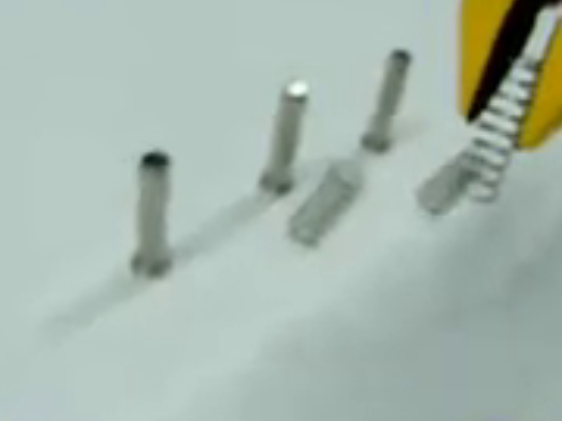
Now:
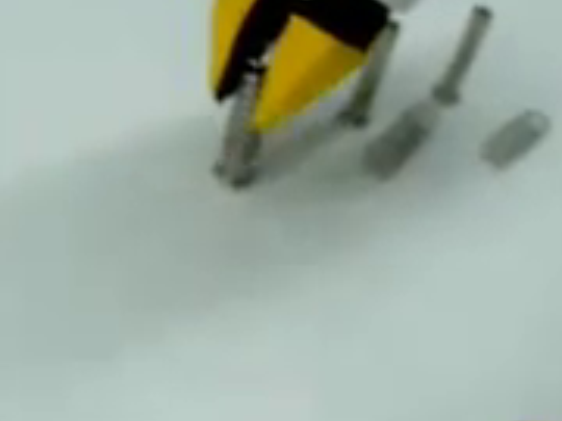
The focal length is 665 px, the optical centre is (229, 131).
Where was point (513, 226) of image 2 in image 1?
[456, 275]
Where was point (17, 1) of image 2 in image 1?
out of view
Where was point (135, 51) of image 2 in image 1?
[52, 138]
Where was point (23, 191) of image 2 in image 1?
out of view
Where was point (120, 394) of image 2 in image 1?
out of view
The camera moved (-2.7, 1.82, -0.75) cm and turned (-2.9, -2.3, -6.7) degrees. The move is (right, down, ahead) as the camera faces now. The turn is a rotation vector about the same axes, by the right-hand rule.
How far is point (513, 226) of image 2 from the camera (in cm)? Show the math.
Match in image 1: (456, 275)
Lens distortion: too large to triangulate
Depth by eye ≈ 28.9 cm
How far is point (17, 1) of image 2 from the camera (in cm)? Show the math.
Match in image 1: out of view, so can't triangulate
Depth by eye ≈ 35.4 cm
